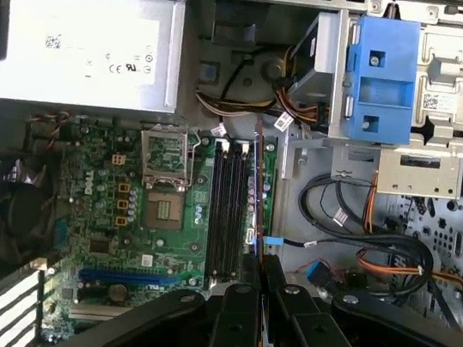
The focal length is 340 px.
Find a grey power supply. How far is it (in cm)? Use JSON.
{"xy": [74, 48], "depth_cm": 22.7}
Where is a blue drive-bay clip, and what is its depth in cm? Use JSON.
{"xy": [382, 79], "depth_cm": 22.5}
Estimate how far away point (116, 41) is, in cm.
22.7
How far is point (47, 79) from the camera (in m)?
0.227
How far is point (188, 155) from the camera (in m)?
0.365
